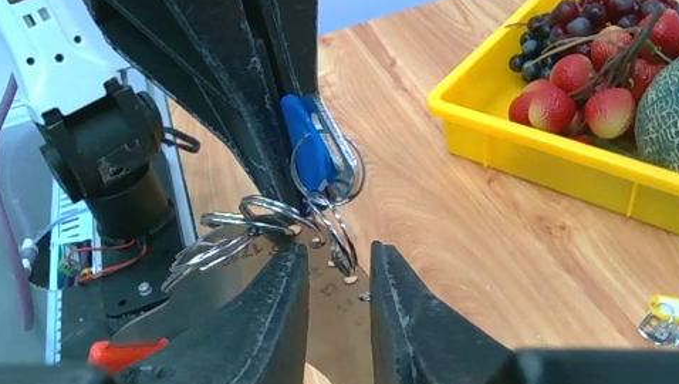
> depth of the point at x=105, y=47
Report lengths in mm. Use a full sentence.
Measured from the camera, the point at x=105, y=47 is 434 millimetres away.
> closest to cam between the blue key at x=308, y=144 and the point at x=506, y=64? Use a full sentence.
Depth-wise, of the blue key at x=308, y=144 and the point at x=506, y=64, the nearer is the blue key at x=308, y=144.
> What's the camera's distance to the point at x=108, y=71? Report lengths in mm. Use a full sentence.
The point at x=108, y=71 sits 439 millimetres from the camera.
> What's the 3D distance the blue key at x=308, y=144 to the point at x=560, y=80? Report lengths in mm. Use a full sentence.
Measured in 3D, the distance from the blue key at x=308, y=144 to the point at x=560, y=80 is 431 millimetres.
